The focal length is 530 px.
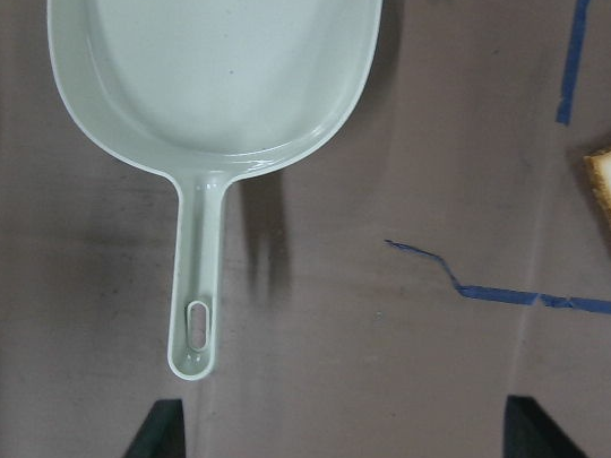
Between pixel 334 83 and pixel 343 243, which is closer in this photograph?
pixel 334 83

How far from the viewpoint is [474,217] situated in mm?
403

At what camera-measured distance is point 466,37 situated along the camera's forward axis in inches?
15.07

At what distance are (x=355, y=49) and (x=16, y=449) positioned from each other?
432 mm

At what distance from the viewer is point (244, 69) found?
0.391 m

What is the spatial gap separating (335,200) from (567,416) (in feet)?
0.840

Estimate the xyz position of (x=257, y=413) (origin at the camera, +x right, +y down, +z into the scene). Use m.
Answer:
(-0.040, 0.152, 0.436)

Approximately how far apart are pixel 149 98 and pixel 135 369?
21.8 cm

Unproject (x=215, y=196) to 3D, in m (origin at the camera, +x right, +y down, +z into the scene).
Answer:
(-0.058, -0.021, 0.340)

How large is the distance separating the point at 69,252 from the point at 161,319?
90 millimetres

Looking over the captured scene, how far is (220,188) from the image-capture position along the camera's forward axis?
33.8 centimetres

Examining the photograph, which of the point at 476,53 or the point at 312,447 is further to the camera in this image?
the point at 312,447

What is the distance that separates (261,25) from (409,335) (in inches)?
10.36

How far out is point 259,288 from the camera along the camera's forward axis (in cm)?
41.9

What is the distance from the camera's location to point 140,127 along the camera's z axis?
39.8cm

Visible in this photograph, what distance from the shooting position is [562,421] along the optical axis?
427mm

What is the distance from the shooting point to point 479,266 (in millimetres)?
409

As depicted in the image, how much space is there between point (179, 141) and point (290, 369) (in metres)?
0.201

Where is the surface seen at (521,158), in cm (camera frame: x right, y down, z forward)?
(16.2, -5.3, 39.5)

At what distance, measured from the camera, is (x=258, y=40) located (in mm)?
387

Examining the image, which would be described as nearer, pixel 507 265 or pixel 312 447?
pixel 507 265
